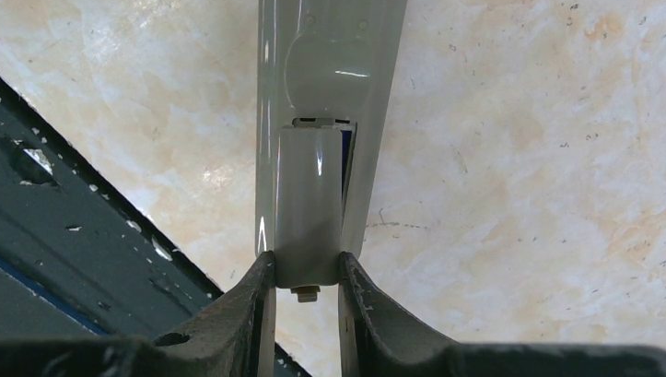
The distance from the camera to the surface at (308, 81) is 13.4 cm.
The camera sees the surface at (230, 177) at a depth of 17.5 cm.
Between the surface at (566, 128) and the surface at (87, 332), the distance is 25.5 cm.
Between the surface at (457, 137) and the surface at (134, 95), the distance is 13.6 cm.
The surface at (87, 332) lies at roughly 19.9 cm from the camera.
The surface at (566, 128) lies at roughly 18.5 cm from the camera.
